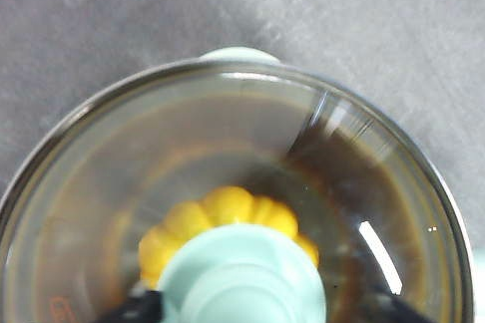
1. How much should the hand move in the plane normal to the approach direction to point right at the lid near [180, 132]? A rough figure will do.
left by 30 mm, then up by 35 mm
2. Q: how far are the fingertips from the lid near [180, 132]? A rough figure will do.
roughly 71 mm
